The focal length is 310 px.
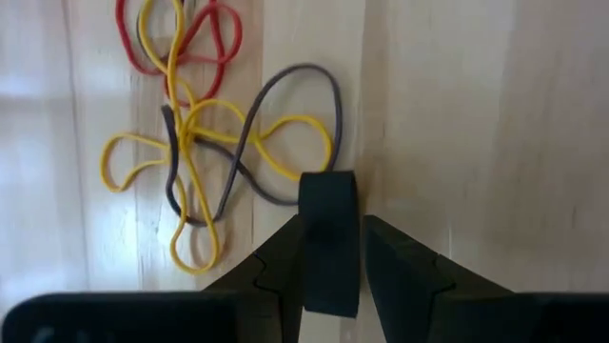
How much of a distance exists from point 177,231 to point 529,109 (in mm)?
160

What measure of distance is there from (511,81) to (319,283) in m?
0.094

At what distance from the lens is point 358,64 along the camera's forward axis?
0.113 m

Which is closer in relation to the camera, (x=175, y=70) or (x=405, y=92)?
(x=405, y=92)

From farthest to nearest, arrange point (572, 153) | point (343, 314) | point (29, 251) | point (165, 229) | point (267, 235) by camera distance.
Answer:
point (29, 251) > point (165, 229) > point (267, 235) > point (343, 314) > point (572, 153)

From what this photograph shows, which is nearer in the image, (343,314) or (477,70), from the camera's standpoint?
(477,70)

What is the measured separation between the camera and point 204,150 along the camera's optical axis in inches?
5.97

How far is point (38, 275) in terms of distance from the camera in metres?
0.246

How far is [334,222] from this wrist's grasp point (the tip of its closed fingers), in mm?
4

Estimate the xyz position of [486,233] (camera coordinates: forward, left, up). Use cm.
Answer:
(10.3, -6.0, -2.0)

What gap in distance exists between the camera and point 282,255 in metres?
0.073

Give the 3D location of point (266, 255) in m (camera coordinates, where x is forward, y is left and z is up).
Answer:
(0.073, 0.010, -0.019)

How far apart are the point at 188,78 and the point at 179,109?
0.015 m

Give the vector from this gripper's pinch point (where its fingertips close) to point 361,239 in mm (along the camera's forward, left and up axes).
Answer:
(9, -11, -6)

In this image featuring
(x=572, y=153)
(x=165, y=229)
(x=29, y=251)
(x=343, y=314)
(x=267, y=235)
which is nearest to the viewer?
(x=572, y=153)

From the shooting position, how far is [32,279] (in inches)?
9.89

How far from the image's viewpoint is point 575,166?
90 mm

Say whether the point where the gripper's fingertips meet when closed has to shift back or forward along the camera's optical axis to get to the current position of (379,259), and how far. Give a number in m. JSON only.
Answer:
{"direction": "back", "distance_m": 0.023}

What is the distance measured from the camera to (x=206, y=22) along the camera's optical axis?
14.0 centimetres

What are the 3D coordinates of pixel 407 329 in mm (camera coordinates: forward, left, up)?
(70, -23, -35)

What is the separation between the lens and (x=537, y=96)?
0.092 metres

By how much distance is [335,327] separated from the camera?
0.134 metres

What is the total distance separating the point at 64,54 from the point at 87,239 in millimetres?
121

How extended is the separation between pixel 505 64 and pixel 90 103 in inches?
8.41

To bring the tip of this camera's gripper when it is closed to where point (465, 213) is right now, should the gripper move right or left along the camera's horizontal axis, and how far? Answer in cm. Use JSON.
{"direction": "right", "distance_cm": 4.4}

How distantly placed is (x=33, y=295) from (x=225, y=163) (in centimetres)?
24.5

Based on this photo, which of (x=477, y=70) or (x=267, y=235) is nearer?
(x=477, y=70)
